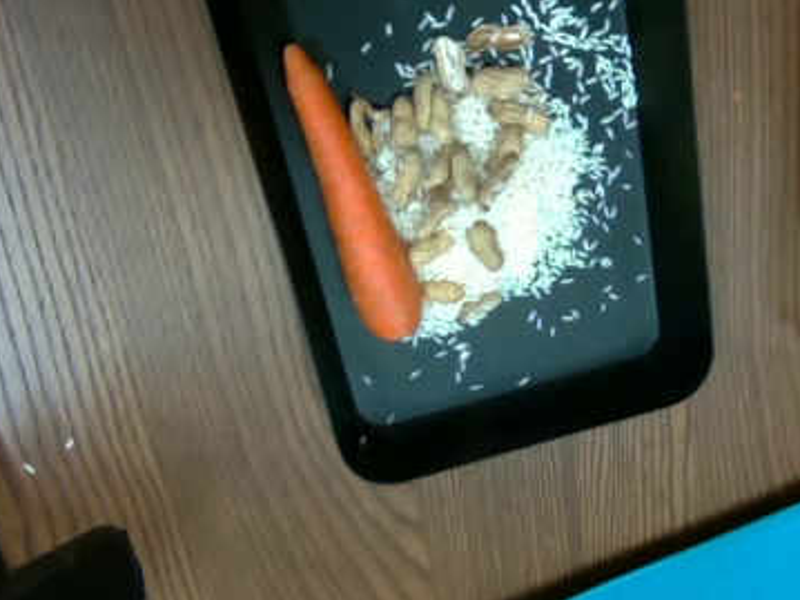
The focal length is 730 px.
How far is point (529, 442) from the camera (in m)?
0.380
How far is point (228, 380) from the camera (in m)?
0.352
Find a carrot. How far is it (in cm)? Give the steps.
Location: (382, 279)
Edge pixels: (297, 44), (402, 338)
Size in the image = sqrt((402 - 297)^2 + (338 - 44)^2) = 312 px
Real size ≈ 13.4 cm
Distance from the camera = focal length * real size / size in the image = 730 * 13.4 / 312 = 31.4 cm
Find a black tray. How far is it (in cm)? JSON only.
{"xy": [605, 369], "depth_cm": 39.2}
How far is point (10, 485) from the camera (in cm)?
34.5
